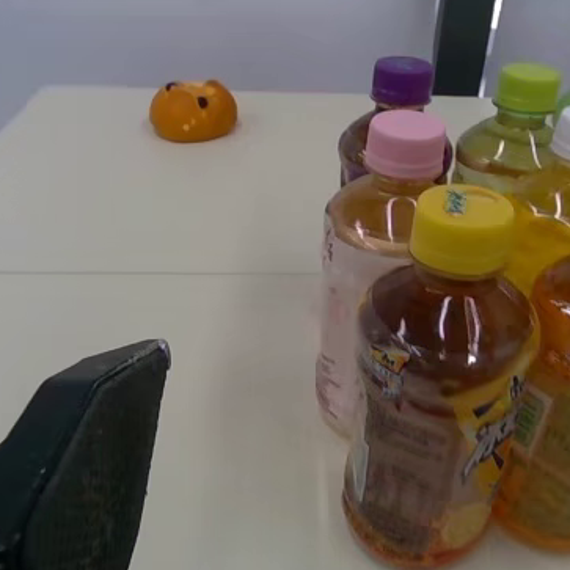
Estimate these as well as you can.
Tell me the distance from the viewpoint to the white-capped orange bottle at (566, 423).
21.7 centimeters.
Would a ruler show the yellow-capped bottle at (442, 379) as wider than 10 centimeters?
No.
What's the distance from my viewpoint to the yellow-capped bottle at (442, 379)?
19.6 centimeters.
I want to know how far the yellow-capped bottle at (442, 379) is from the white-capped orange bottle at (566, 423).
5.6 centimeters.
